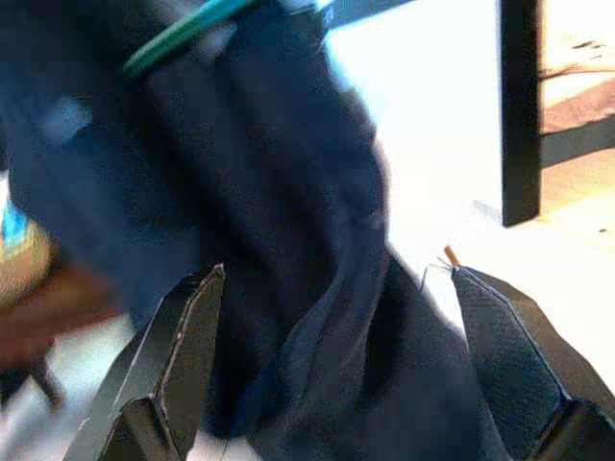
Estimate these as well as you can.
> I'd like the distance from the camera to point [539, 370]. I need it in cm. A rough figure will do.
7
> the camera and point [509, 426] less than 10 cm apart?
Yes.
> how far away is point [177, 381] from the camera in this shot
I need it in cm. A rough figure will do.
7
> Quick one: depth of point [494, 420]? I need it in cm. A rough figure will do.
9
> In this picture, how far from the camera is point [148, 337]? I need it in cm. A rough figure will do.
8
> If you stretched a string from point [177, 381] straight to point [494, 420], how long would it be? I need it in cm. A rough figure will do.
7
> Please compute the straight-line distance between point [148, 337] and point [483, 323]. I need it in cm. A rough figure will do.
7
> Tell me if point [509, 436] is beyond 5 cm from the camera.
Yes.
